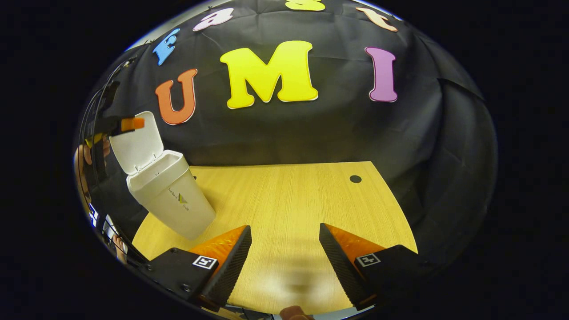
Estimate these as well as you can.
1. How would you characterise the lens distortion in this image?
Strong fisheye distortion with dark corners.
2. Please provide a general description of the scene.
A wide-angle view shows two orange and black gripper fingers above a light wooden tabletop, with a white lidded bin standing open on the left. Behind the table hangs a dark backdrop decorated with large colourful letters.
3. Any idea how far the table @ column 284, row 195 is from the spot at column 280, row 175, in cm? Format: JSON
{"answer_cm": 14.6}
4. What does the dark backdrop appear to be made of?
Black fabric.
